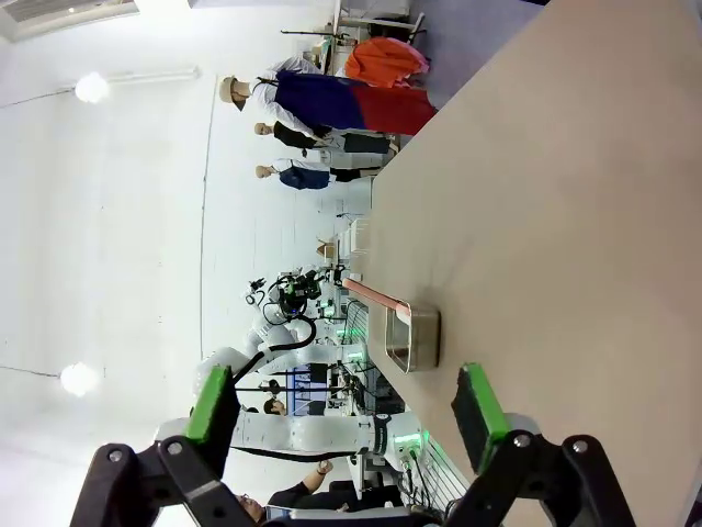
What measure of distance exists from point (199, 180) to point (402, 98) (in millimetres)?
2900

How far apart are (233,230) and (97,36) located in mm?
3012

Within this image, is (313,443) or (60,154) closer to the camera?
(313,443)

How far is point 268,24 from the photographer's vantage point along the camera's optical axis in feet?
12.53

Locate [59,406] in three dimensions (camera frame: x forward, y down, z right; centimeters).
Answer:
(370.3, 167.8, -358.2)

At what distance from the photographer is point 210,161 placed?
4422 millimetres

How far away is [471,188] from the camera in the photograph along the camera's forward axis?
1.838 ft

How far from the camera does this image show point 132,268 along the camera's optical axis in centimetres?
410.9

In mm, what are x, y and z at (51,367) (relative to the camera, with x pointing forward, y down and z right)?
(3711, 1183, -3649)

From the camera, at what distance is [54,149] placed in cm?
384.8

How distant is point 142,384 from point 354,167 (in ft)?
11.77

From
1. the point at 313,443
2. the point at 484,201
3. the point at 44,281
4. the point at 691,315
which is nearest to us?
the point at 691,315

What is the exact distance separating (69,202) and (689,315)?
527.2 cm

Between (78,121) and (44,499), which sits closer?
(44,499)

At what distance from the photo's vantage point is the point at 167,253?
4237mm

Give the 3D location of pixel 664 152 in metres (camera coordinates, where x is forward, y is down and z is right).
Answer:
(0.216, -0.085, 0.225)

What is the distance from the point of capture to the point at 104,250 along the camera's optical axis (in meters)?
4.02

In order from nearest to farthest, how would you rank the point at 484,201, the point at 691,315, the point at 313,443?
the point at 691,315
the point at 484,201
the point at 313,443

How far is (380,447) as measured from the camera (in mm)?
1096

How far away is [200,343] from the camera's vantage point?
169.14 inches

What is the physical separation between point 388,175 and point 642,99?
86.7 cm

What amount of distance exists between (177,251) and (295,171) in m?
1.65
